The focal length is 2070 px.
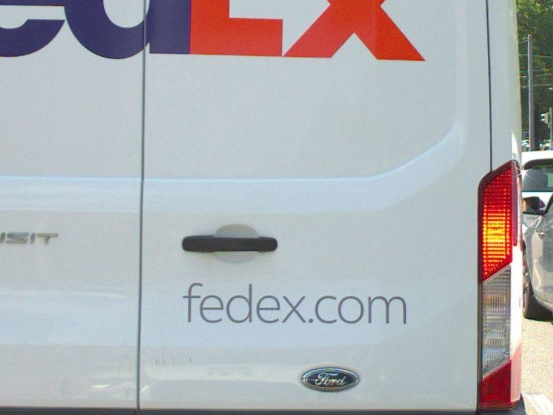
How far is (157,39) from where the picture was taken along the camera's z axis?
5200 mm

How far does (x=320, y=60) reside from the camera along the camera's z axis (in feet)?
17.0

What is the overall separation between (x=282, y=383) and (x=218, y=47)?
0.85 metres

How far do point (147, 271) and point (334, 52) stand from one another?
0.72 meters

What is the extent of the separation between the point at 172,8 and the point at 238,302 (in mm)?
752

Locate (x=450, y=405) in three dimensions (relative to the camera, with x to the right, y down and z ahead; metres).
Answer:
(0.43, 0.49, 5.19)

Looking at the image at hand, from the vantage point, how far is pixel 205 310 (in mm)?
5141

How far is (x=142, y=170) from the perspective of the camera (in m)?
5.21

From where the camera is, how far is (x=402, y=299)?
204 inches

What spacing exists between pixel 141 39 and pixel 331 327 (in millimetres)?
866

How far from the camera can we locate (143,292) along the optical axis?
518 centimetres

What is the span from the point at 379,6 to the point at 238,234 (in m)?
0.67

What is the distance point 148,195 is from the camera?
5200 mm

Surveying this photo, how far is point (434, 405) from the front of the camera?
518 centimetres

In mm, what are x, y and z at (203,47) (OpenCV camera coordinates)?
(-183, -400, 5194)

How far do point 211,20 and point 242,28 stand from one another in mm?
83

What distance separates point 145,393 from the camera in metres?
5.10

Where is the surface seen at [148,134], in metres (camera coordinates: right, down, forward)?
(-0.32, -0.18, 5.19)
